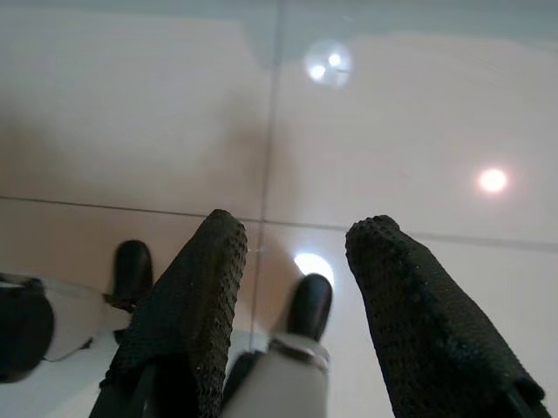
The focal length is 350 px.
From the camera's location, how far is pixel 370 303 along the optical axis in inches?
3.41

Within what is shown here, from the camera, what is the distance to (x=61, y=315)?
0.351 meters

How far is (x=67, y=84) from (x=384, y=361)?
3.244ft

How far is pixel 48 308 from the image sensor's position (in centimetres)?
32.3

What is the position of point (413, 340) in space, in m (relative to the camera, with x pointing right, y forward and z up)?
(0.026, 0.066, -0.026)

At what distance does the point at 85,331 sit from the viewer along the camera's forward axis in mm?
399

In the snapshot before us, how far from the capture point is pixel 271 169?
66.0cm

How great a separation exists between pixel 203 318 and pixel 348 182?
602mm

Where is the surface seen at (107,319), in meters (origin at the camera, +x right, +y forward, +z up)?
(-0.231, 0.474, -0.155)

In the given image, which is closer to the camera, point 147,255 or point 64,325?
point 64,325

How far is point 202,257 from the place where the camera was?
74 millimetres

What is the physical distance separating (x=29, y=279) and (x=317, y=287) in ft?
1.353

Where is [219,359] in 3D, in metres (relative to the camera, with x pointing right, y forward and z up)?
(-0.011, 0.069, -0.030)

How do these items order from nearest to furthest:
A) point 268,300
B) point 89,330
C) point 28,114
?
point 89,330
point 268,300
point 28,114

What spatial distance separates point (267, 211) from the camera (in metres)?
0.653

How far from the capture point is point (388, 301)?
77 millimetres

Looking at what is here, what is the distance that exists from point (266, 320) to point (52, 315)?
0.373 meters

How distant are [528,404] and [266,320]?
1.991 ft

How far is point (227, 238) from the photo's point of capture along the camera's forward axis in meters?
0.083

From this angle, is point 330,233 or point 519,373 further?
point 330,233

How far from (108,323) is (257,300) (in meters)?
0.252

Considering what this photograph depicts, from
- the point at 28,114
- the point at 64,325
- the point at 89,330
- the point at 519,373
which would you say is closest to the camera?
the point at 519,373

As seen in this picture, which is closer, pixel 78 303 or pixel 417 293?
pixel 417 293
